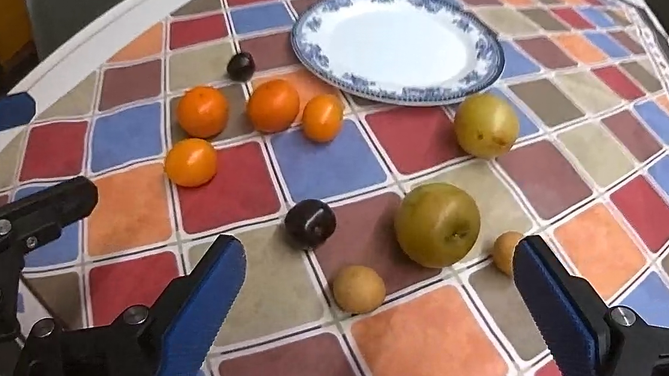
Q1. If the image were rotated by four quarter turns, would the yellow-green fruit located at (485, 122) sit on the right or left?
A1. right

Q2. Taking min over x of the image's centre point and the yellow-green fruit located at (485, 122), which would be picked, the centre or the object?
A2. the centre

